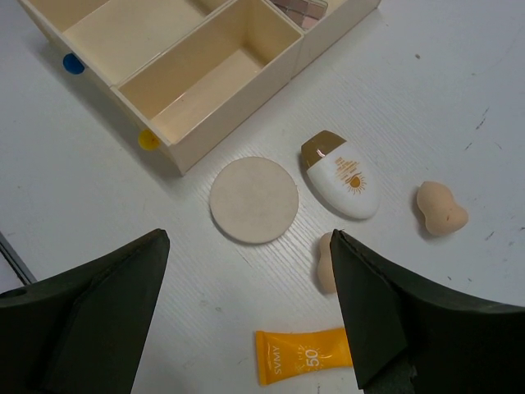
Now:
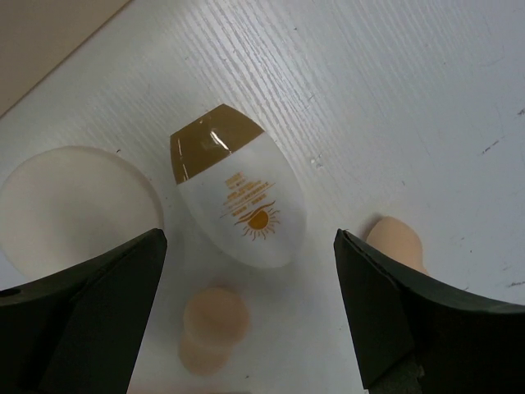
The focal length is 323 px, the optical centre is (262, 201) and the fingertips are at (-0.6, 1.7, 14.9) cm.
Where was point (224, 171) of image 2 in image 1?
[333, 156]
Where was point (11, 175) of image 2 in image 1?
[221, 171]
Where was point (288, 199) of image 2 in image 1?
[368, 172]
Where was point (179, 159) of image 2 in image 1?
[305, 158]
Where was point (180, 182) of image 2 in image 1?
[309, 166]
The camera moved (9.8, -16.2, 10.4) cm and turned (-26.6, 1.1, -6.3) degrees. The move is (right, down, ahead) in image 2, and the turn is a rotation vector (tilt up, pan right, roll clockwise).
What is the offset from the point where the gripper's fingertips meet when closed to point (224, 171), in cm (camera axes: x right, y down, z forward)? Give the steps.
Match in image 1: (333, 156)
Lens distortion: small
Corrected for the turn = (333, 156) rotated by (26.6, -1.1, 6.3) degrees = (354, -10)
Shift in y = -10 - 171 = -181 px
Pixels from centre = -10 - 201 = -211 px
Depth = (focal length × move down - pixels from centre × move ahead) / shift = (323 × (-16.2) - (-211) × 10.4) / (-181) = (-5232.6 - (-2194.4)) / (-181) = -3038.2 / (-181) = 16.8 cm
Right of the camera = (x - centre x) × depth / focal length = (224 - 262) × 16.8 / 323 = -2.0 cm
Down from the camera = (y - centre y) × depth / focal length = (171 - 201) × 16.8 / 323 = -1.6 cm
Offset = (right, down, depth) - fingertips = (-2.0, -1.6, 16.8) - (-0.6, 1.7, 14.9) = (-1.4, -3.3, 1.9) cm
Between the fingers? no
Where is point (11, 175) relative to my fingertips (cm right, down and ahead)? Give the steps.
Match in image 1: (221, 171)
Lens distortion: small
Corrected for the turn = (221, 171) rotated by (26.6, -1.1, 6.3) degrees = (220, -6)
Shift in x = 220 - 11 = 209 px
Pixels from centre = 220 - 262 = -42 px
Depth = (focal length × move right - pixels from centre × move ahead) / shift = (323 × 9.8 - (-42) × 10.4) / 209 = (3165.4 - (-436.8)) / 209 = 3602.2 / 209 = 17.2 cm
Right of the camera ≈ -13.6 cm
Down from the camera ≈ -1.5 cm
Offset = (right, down, depth) - fingertips = (-13.6, -1.5, 17.2) - (-0.6, 1.7, 14.9) = (-13.0, -3.2, 2.3) cm
Between the fingers? no
